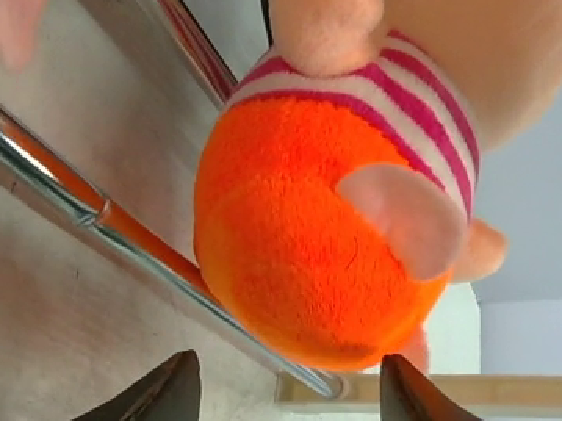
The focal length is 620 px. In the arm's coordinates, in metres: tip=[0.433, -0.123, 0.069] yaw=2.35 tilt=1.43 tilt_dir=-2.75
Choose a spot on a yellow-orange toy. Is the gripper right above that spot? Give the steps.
Yellow-orange toy: pixel (429, 27)
Spot straight below the gripper: (292, 364)
Error right in the image: about -0.008 m, ignoring height (the point only appears right of the landing spot because of the viewpoint)
Error up in the image: about 0.080 m
Image right, in the arm's axes = (cos(yaw), sin(yaw)) = (cos(2.35), sin(2.35)) = (-0.703, 0.711)
Image up, in the arm's axes = (-sin(yaw), cos(yaw)) = (-0.711, -0.703)
Move = error right * image right + error up * image up = -0.008 * (-0.703, 0.711) + 0.080 * (-0.711, -0.703) = (-0.051, -0.062) m
Goal = tip + move = (0.433, -0.123) + (-0.051, -0.062) = (0.382, -0.185) m
Length of the move = sqrt((-0.051)^2 + (-0.062)^2) = 0.080 m
Lined up (within 0.02 m)? 0.080 >= 0.02, so no
